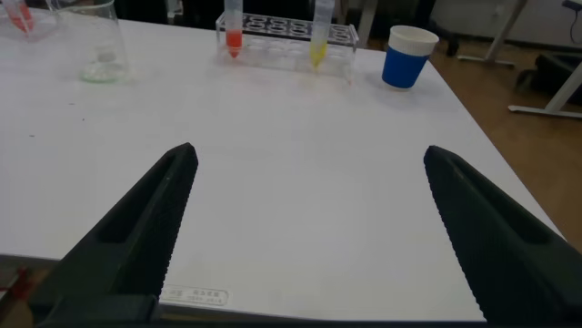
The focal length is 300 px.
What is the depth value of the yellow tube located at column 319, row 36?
About 19.3in.

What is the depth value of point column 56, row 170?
About 12.1in.

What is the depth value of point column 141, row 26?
About 24.4in.

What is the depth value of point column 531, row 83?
About 95.3in.

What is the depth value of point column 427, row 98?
About 20.1in.

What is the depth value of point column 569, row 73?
About 83.8in.

